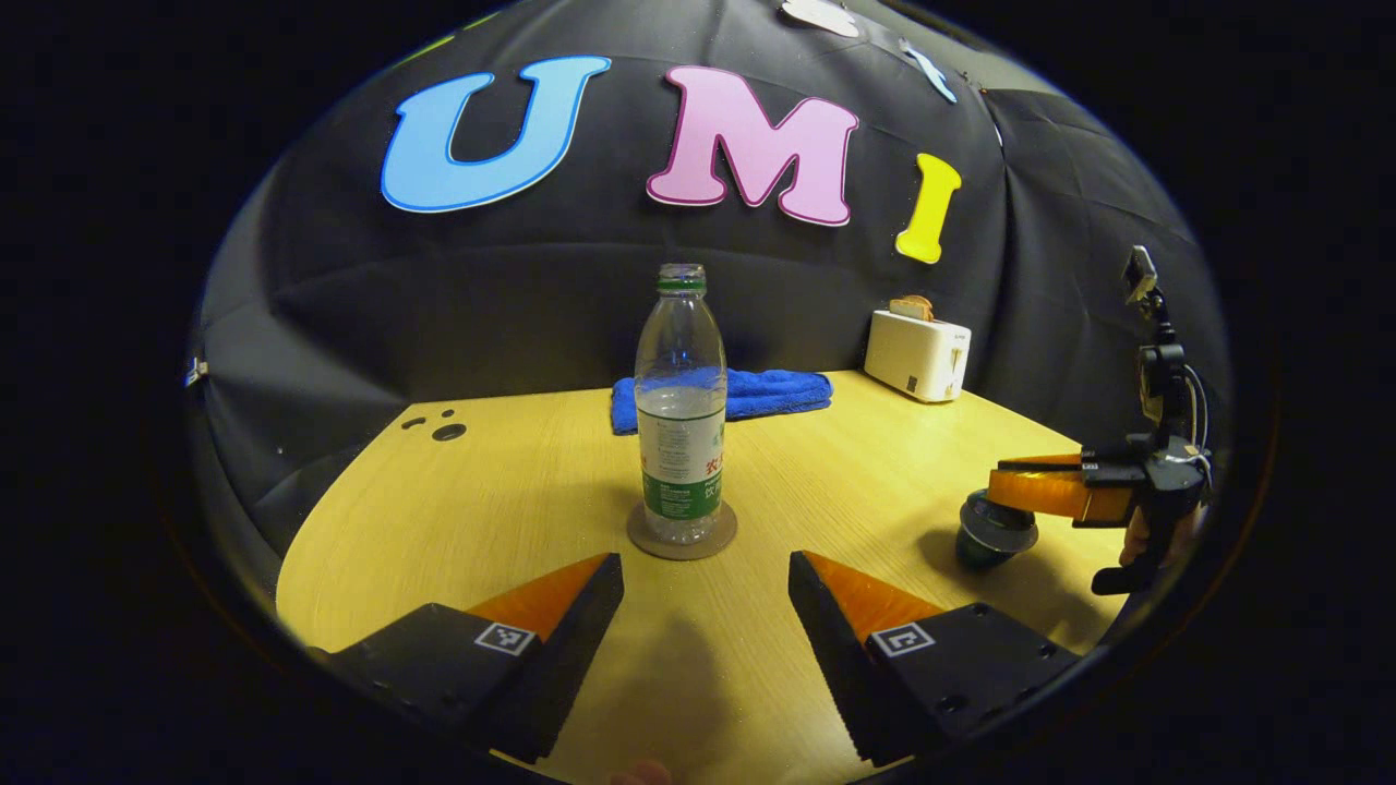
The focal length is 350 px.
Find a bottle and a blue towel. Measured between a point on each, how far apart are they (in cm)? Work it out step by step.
Bottle: pixel (681, 358), depth ≈ 19.5 cm
Blue towel: pixel (763, 394), depth ≈ 51.2 cm
Gap across the image ≈ 10.9 cm
Depth gap = 51.2 - 19.5 = 31.7 cm
Straight-line distance = √(gap across the image² + depth gap²) = √(10.9² + 31.7²) = 33.5 cm
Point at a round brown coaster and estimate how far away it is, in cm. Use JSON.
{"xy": [724, 530], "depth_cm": 26.2}
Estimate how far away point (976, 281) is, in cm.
55.0
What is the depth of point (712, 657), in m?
0.15
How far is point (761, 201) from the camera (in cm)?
45.2
